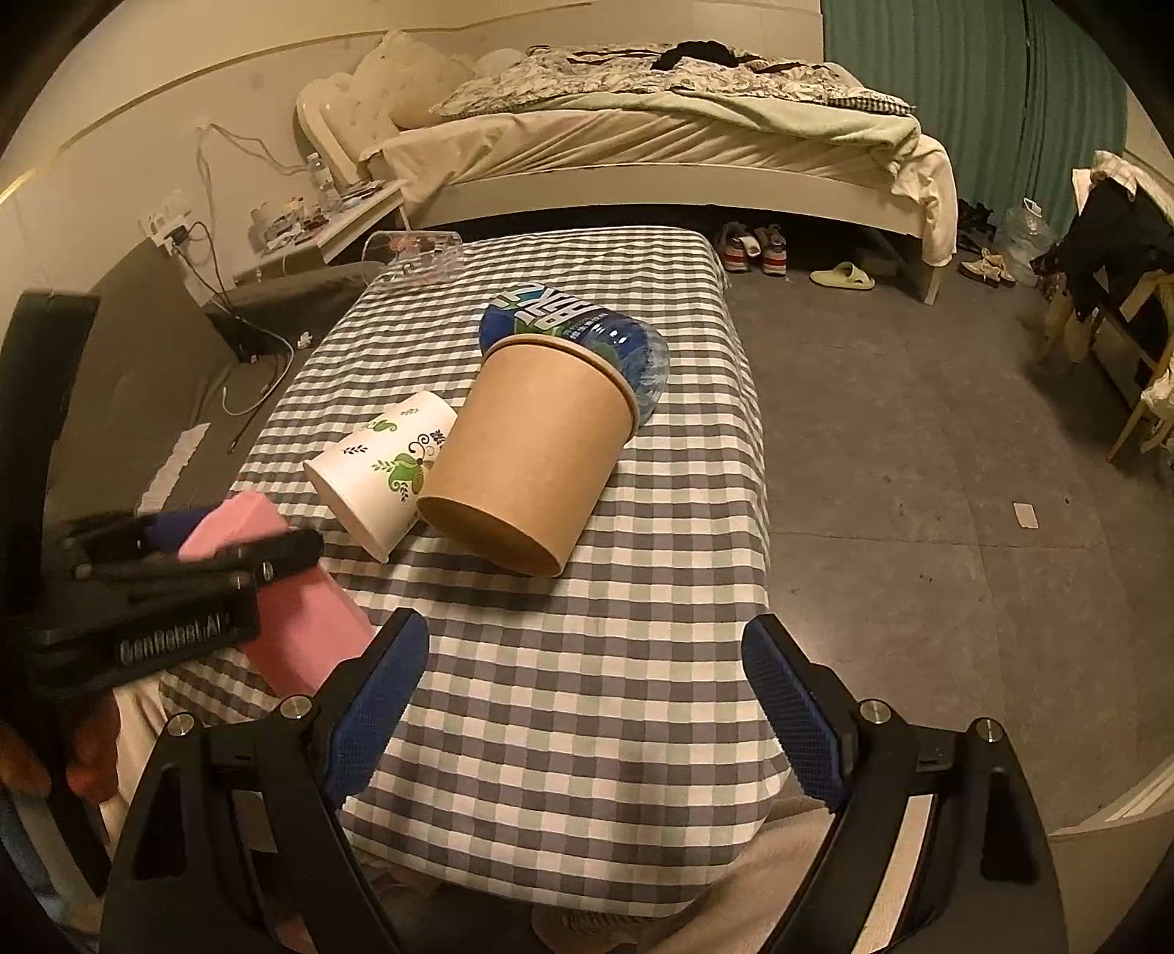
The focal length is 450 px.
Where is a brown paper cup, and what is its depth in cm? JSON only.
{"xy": [544, 425], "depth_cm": 18.6}
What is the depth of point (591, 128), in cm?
100.4
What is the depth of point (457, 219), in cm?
127.8
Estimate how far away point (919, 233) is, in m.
0.981
